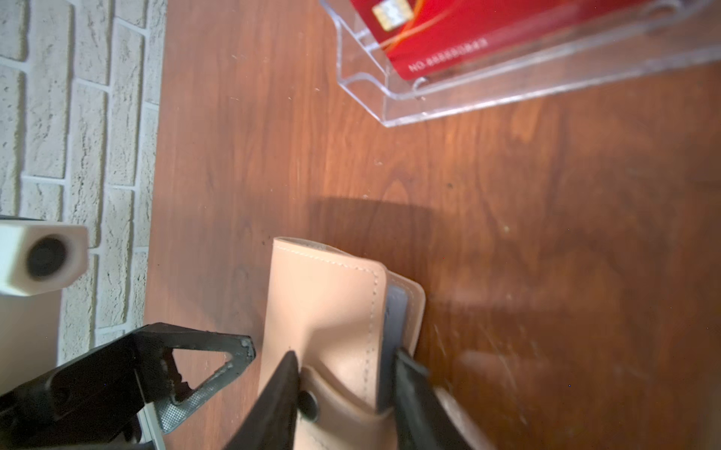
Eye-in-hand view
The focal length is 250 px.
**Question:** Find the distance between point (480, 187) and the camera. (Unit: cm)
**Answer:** 8.4 centimeters.

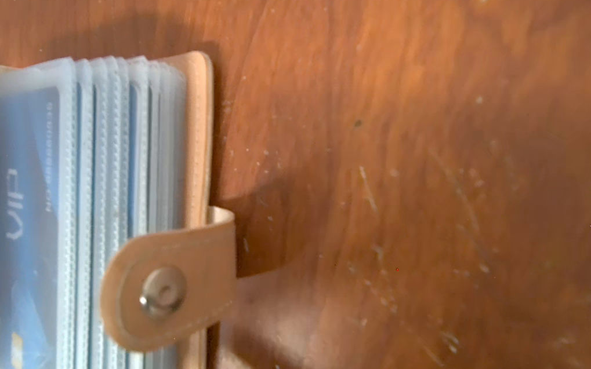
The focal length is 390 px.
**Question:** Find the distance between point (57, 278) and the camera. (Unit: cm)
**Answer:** 9.0 centimeters.

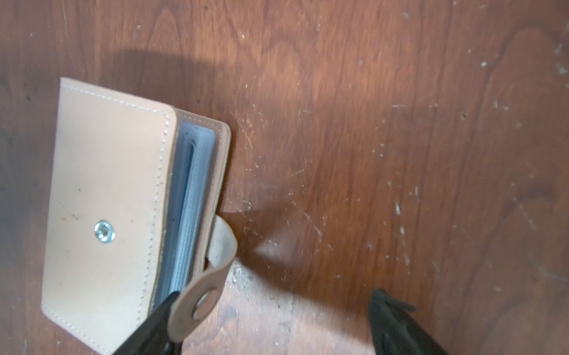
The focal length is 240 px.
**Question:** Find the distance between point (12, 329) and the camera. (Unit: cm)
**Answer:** 17.3 centimeters.

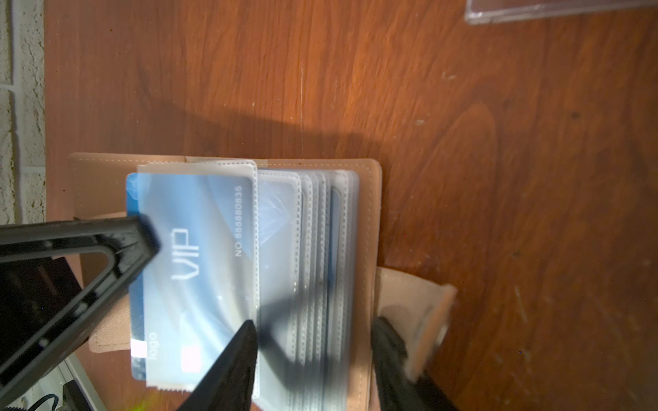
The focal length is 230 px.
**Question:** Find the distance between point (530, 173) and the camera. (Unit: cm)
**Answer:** 6.9 centimeters.

